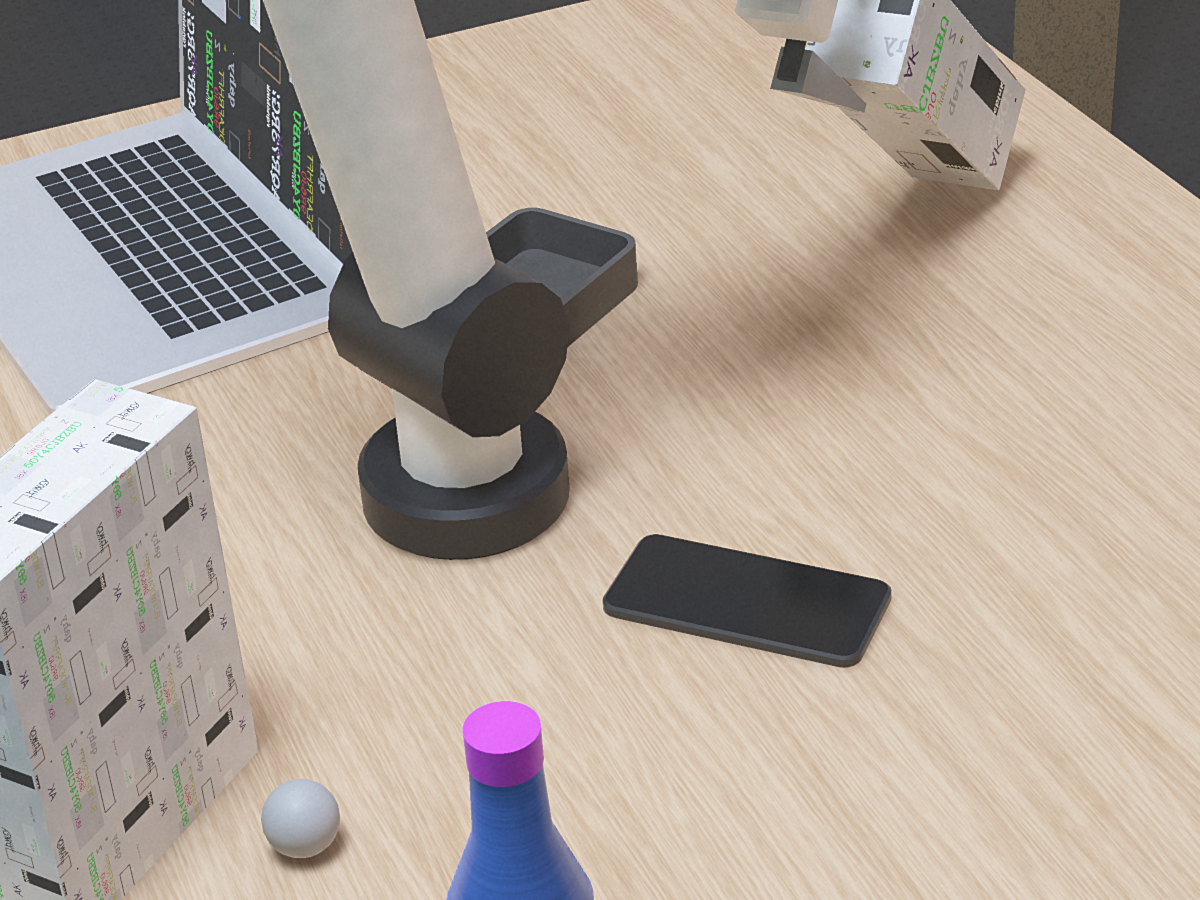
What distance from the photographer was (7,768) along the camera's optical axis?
1117mm

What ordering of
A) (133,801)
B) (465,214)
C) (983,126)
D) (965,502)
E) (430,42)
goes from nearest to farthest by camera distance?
1. (133,801)
2. (465,214)
3. (965,502)
4. (983,126)
5. (430,42)

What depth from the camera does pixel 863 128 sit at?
5.342 ft

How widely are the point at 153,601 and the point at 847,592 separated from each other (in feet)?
1.29

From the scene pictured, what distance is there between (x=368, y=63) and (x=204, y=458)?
21.4 centimetres

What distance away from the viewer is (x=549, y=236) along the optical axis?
1668mm

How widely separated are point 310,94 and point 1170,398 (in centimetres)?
57.5

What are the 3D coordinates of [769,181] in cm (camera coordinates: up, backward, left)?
(19.0, -174.5, -12.0)

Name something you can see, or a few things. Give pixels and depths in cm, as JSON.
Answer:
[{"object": "laptop", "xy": [174, 228], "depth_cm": 171.2}, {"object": "box", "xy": [926, 88], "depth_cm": 154.5}]

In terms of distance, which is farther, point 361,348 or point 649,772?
point 361,348

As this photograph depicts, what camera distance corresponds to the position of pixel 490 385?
4.430ft

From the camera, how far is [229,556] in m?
1.42

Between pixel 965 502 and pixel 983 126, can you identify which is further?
pixel 983 126

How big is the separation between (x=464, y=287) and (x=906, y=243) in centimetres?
44.1

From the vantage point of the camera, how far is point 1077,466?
4.745 ft

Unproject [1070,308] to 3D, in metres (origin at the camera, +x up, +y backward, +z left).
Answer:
(0.091, -1.587, -0.303)

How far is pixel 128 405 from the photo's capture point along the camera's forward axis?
3.804 ft

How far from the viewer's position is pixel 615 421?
1.51 m
